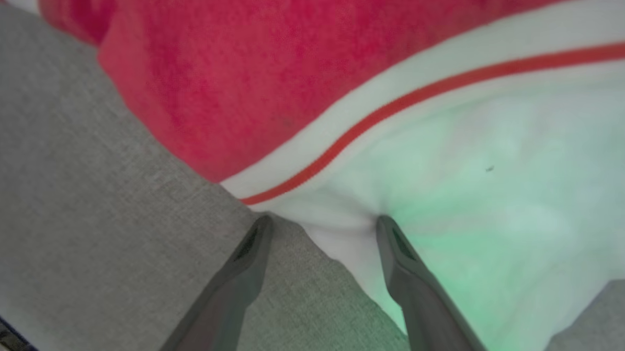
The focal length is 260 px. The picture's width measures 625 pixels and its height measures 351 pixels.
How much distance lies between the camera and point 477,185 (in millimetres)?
96

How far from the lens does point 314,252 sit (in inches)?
4.37

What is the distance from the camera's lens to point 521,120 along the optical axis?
0.090 metres

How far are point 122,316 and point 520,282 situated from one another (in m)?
0.167

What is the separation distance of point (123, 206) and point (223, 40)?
2.94 inches

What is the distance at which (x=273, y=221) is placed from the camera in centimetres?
10.8

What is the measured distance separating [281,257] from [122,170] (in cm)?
7.2

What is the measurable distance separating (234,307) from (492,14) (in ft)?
0.402

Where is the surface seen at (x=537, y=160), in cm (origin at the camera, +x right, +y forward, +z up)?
(8.3, 9.2, 0.6)

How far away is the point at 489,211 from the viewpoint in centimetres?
10.0

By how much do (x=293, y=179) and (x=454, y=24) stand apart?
3.00 inches

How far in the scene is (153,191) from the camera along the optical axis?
10.2cm

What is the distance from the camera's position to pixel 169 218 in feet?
0.342

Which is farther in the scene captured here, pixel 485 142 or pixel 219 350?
pixel 485 142

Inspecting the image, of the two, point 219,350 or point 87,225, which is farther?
point 87,225

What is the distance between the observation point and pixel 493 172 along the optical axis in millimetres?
94

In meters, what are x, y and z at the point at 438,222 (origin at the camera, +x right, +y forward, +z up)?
(0.050, 0.102, -0.019)

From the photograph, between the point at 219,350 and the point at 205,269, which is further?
the point at 205,269

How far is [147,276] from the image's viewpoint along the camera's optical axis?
0.108 meters

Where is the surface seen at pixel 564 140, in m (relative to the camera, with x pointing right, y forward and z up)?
(0.092, 0.090, 0.013)
